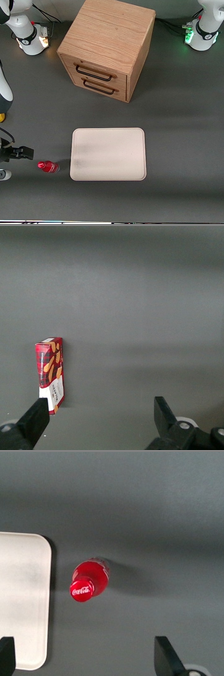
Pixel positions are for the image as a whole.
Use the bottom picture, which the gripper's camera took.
Q: Does the coke bottle near <88, 581> fall at a range of less than 20 cm from the camera?
A: no
Q: Does pixel <206, 537> fall at a range of less than 30 cm from the camera?
A: no
Q: Does pixel <136, 526> fall at a range of less than 23 cm from the camera?
A: no
Q: Does pixel <61, 556> fall at a range of less than 20 cm from the camera?
A: no
